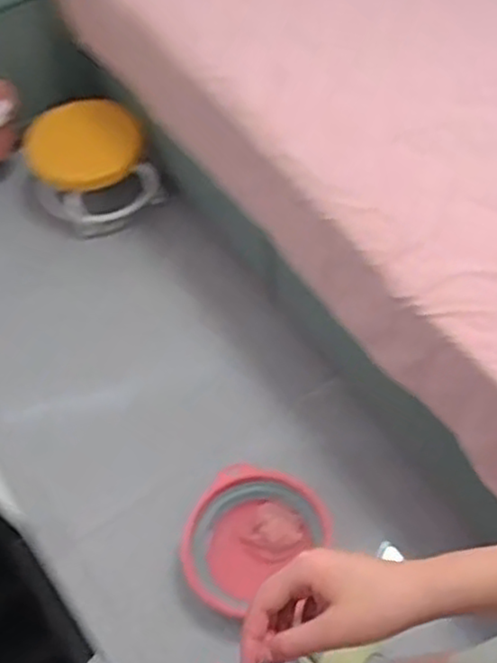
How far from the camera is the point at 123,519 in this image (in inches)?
55.55

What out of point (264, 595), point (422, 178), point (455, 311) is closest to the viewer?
point (264, 595)

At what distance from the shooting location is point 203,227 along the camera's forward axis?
1.87 meters

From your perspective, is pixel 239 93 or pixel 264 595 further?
pixel 239 93

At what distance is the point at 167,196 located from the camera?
6.027 ft

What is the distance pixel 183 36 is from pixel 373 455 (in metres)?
0.89

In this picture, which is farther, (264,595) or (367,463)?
(367,463)

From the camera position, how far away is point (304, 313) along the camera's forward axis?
1.47 meters

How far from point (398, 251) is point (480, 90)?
13.39 inches

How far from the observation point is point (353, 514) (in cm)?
163.6

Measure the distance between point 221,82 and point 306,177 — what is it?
249 millimetres

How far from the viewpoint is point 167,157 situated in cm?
172.0

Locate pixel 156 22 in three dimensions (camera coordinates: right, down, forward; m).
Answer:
(-0.160, -0.558, 1.374)

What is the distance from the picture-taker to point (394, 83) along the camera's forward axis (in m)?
1.23

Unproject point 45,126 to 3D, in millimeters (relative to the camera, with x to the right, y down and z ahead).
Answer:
(-448, -455, 1708)

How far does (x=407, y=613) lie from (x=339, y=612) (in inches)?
1.55

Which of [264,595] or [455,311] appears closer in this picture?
[264,595]

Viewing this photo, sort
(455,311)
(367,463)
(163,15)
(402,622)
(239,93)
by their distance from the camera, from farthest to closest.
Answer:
(367,463) → (163,15) → (239,93) → (455,311) → (402,622)

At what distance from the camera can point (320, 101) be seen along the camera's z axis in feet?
3.94

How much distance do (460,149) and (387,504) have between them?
802 mm

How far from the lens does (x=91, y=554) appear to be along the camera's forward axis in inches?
54.02

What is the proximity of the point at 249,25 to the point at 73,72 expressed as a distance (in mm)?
694

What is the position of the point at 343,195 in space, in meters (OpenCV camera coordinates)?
(0.153, -0.212, 1.119)
